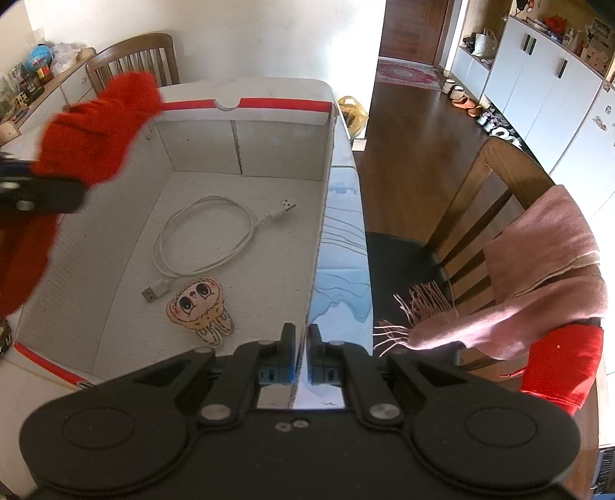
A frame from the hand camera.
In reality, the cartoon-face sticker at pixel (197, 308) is 5.3 centimetres wide.
